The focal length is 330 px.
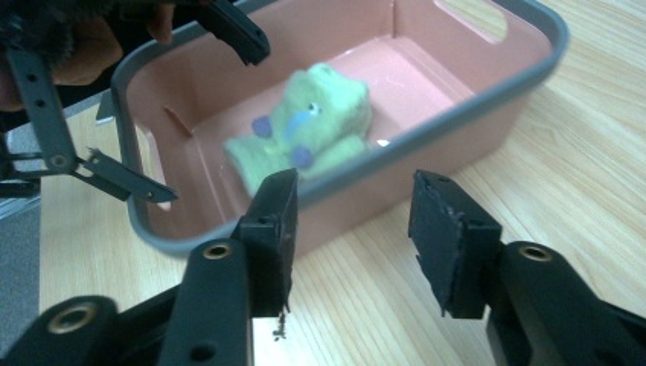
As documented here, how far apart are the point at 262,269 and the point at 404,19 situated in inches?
12.44

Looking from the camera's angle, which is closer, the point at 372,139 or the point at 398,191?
the point at 398,191

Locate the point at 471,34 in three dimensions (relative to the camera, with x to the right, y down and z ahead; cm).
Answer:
(11.6, -11.5, 25.6)

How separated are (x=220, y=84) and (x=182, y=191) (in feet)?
0.366

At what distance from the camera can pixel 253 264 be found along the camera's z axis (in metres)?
0.074

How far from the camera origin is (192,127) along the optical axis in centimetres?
31.6

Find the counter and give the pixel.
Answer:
(579, 153)

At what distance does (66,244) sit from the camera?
28.1 centimetres

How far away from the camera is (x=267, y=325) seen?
218 millimetres

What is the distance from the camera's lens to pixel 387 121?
286 millimetres

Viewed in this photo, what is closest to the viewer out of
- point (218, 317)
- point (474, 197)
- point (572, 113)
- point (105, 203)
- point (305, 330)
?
point (218, 317)

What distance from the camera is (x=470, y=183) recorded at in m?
0.244

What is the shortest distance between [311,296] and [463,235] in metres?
0.169

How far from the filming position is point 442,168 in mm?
230

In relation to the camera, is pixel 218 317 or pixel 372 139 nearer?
pixel 218 317

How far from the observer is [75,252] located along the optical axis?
0.276 meters

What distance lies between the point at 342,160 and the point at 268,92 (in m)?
0.140

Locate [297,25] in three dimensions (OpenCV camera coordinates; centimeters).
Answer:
(-2.2, -14.2, 29.7)
